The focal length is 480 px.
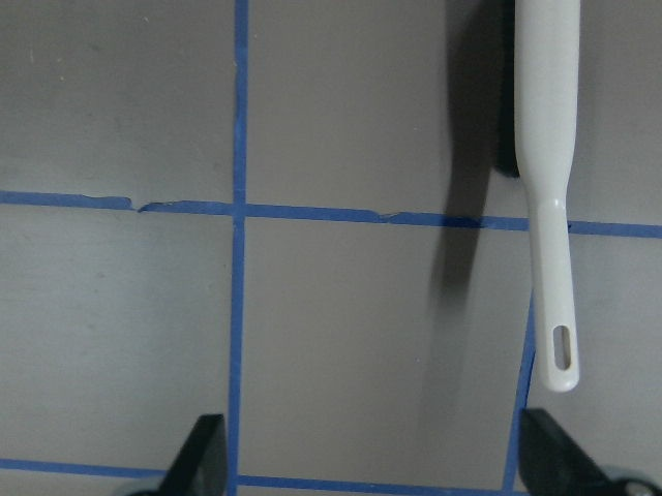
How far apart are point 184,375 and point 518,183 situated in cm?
31.1

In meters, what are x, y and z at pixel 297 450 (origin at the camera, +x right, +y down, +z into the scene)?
(-0.030, 0.173, 0.415)

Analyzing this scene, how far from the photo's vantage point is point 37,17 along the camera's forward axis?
1.144ft

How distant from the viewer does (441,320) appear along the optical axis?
0.388 metres

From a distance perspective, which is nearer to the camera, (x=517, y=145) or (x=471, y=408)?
(x=517, y=145)

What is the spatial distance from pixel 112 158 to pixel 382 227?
21.5 cm

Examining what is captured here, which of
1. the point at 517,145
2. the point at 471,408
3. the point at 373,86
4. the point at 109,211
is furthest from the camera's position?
the point at 471,408

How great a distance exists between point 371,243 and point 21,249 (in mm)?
281

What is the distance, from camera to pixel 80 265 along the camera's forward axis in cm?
38.6

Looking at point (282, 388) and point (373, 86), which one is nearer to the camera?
point (373, 86)

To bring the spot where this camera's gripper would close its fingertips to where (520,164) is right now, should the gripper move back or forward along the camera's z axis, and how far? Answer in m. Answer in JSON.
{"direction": "forward", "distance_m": 0.155}

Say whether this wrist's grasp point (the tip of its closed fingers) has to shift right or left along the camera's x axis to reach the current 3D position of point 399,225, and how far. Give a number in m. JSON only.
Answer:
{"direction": "right", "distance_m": 0.040}

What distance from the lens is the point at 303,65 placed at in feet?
1.152

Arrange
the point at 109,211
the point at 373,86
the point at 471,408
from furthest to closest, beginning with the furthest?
the point at 471,408 > the point at 109,211 > the point at 373,86

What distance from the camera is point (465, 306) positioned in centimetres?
38.5

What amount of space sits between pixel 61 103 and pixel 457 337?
35.7 cm

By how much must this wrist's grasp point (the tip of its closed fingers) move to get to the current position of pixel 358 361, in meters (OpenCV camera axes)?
(0.009, 0.034, 0.236)

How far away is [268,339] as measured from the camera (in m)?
0.395

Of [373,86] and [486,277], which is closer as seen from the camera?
[373,86]

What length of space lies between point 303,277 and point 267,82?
0.151 meters

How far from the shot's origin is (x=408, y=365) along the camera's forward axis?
1.300 ft

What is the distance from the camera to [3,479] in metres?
0.429

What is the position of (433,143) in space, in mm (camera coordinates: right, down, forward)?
(76, -80, 361)

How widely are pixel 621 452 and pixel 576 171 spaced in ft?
0.801

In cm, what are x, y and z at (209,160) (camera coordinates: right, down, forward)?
(-9.4, -6.8, 36.7)

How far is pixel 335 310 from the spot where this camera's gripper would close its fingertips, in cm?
22.8

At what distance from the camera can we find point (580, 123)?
13.97 inches
